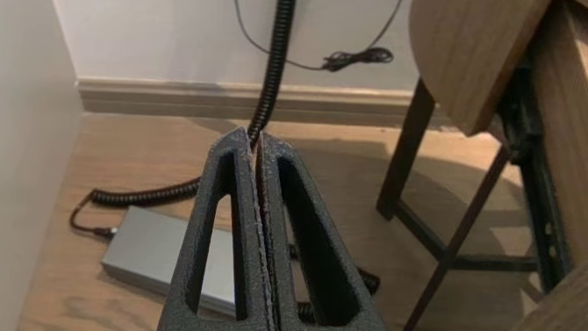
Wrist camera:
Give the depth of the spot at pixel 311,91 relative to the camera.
~98.8 centimeters

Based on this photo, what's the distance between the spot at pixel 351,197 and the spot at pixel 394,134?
~16.3 centimeters

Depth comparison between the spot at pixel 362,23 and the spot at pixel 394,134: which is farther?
The spot at pixel 394,134

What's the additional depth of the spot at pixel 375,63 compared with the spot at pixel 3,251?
~24.0 centimeters

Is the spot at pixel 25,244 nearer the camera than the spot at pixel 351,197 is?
Yep

